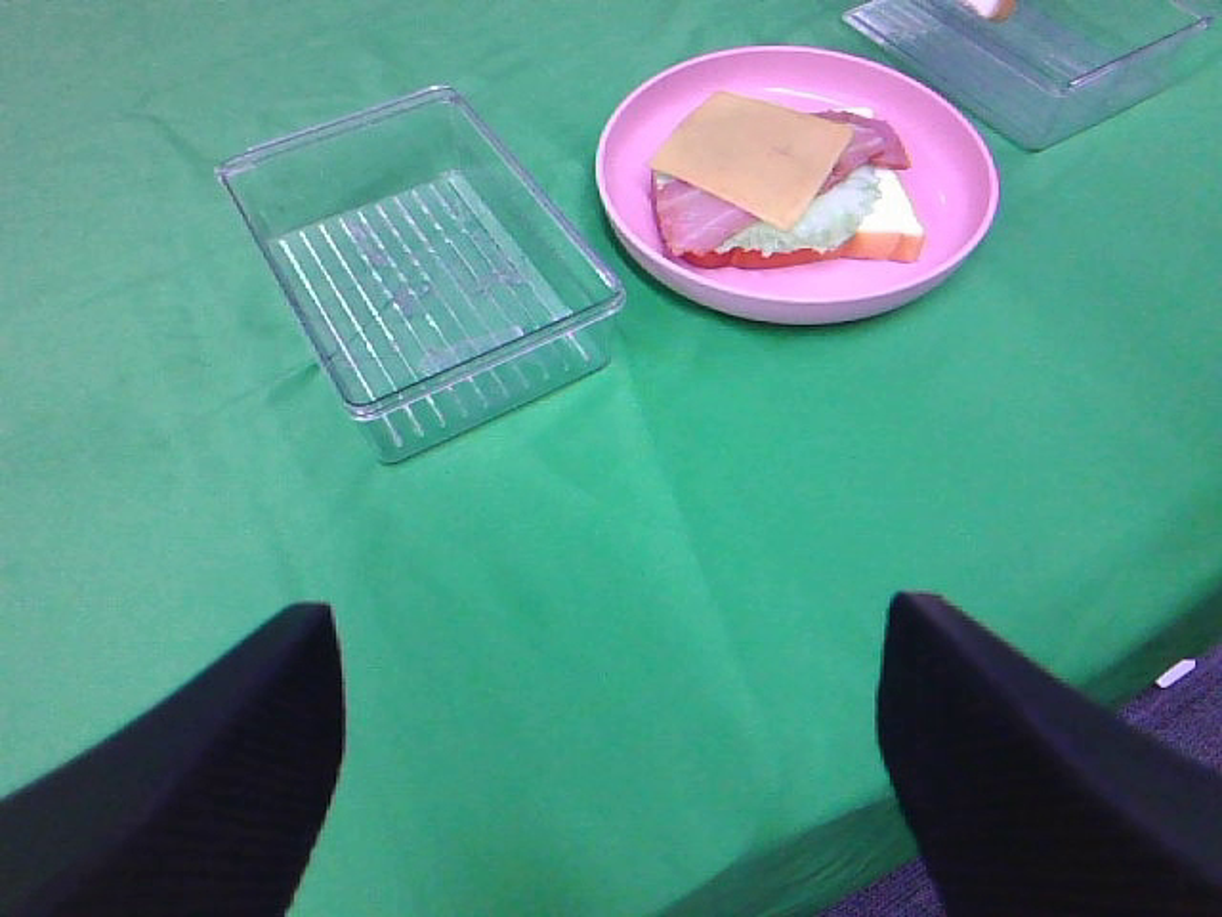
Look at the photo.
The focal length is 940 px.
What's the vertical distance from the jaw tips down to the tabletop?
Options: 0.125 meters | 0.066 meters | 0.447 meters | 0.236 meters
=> 0.236 meters
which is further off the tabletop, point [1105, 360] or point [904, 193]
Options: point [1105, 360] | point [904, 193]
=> point [904, 193]
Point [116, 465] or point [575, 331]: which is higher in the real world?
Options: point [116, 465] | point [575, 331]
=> point [575, 331]
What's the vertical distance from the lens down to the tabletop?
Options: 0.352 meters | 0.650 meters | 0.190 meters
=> 0.352 meters
